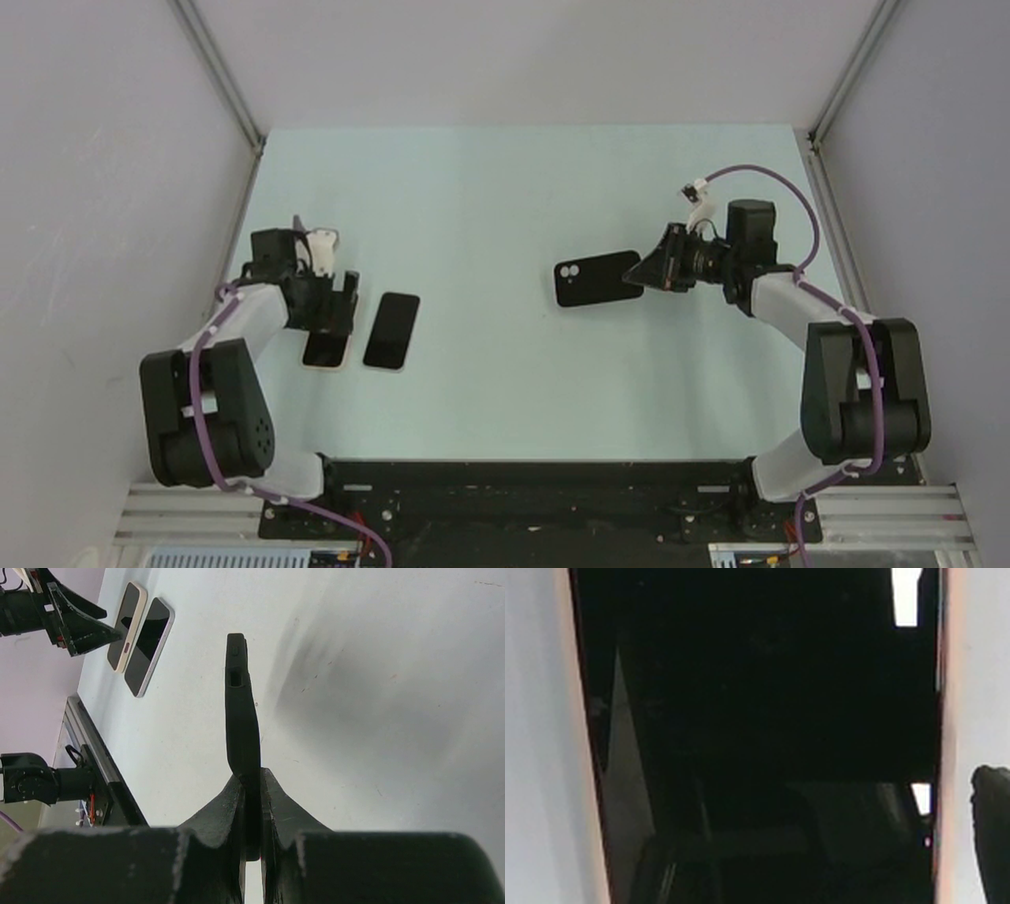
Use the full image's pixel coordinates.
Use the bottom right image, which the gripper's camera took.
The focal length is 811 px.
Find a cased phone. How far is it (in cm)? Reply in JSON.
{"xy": [752, 701], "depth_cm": 15.7}
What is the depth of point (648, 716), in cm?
15.8
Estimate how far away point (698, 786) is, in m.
0.163
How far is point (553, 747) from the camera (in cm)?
17.1
